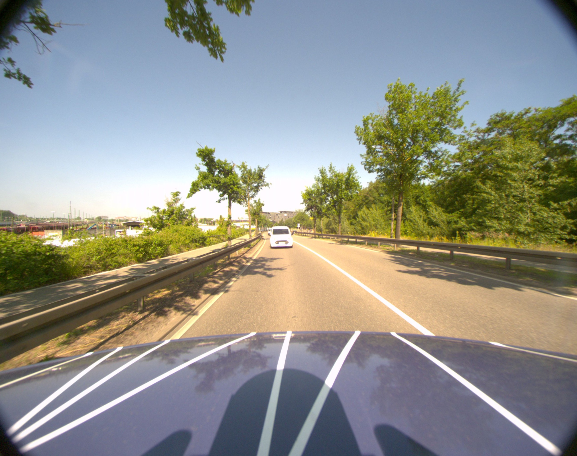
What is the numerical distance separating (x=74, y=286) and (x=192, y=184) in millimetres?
6453

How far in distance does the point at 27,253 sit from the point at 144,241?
14.0ft

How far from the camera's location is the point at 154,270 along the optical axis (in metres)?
7.98

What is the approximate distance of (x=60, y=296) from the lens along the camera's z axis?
4.89 m

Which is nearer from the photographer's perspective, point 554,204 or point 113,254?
point 113,254

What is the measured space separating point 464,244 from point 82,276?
21.6 m

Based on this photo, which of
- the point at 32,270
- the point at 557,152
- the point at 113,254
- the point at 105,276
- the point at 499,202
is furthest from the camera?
the point at 557,152

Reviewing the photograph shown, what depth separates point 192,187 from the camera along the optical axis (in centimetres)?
1080

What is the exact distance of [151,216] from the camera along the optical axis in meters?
18.3

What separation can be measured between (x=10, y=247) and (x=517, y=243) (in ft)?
74.1

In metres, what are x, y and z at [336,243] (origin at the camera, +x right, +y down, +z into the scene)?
(4.78, 1.39, 20.94)

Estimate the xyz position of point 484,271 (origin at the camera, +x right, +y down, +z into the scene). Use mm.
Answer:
(6586, 1376, 6831)

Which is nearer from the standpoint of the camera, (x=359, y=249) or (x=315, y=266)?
(x=315, y=266)

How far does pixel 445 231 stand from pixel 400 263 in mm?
11806

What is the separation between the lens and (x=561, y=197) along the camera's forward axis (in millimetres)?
13434

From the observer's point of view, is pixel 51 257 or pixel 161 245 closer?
pixel 51 257

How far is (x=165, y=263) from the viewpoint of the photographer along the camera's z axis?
9.65m

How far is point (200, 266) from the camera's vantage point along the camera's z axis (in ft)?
17.4

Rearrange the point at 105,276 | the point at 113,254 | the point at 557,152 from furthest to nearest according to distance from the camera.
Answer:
the point at 557,152
the point at 113,254
the point at 105,276

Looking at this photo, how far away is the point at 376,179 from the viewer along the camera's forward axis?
13.0 metres

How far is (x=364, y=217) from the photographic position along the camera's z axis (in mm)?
34627

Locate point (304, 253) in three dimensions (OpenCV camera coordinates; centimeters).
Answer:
(96, 155, 1330)

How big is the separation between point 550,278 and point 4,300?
547 inches
